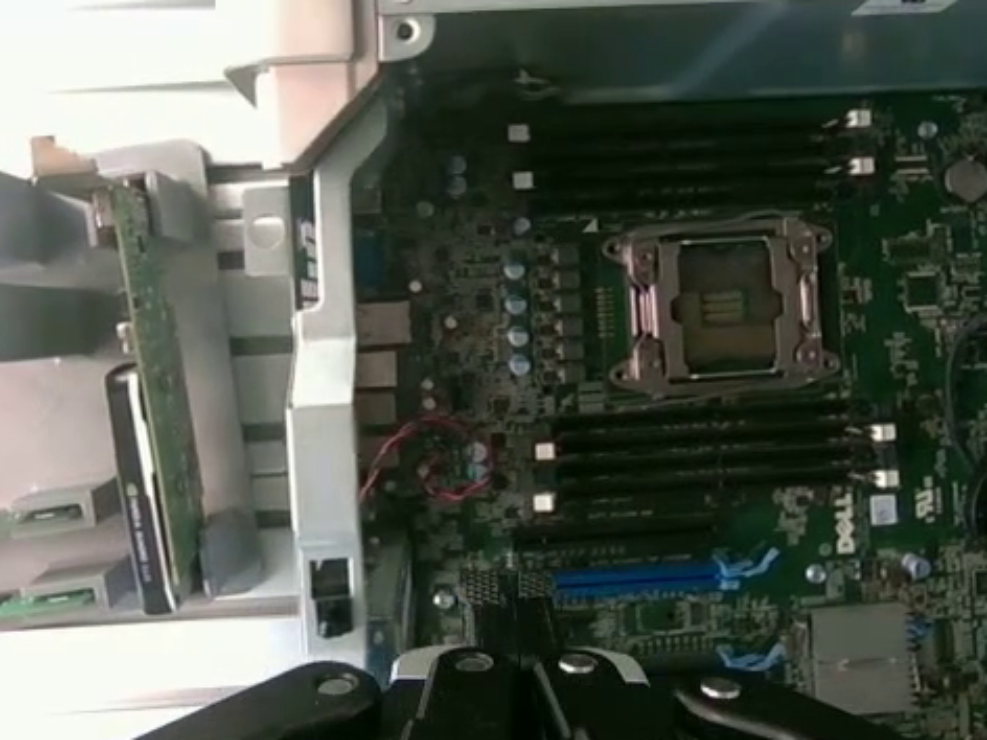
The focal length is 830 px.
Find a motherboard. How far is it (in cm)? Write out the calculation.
Position in the image: (659, 329)
Edge pixels: (698, 104), (701, 660)
Apparent size = √((701 - 698)² + (660 - 104)²) = 556 px
Actual size ≈ 24.5 cm
Depth = focal length × actual size / apparent size = 830 × 24.5 / 556 = 36.6 cm
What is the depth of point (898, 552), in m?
0.363
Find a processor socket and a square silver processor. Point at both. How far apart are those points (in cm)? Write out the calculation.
Processor socket: pixel (724, 291), depth ≈ 36.0 cm
Square silver processor: pixel (858, 642), depth ≈ 35.6 cm
Gap across the image ≈ 16.4 cm
Depth gap = 36.0 - 35.6 = 0.4 cm
Distance = √(gap across the image² + depth gap²) = √(16.4² + 0.4²) = 16.4 cm
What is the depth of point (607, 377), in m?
0.361
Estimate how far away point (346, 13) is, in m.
0.211
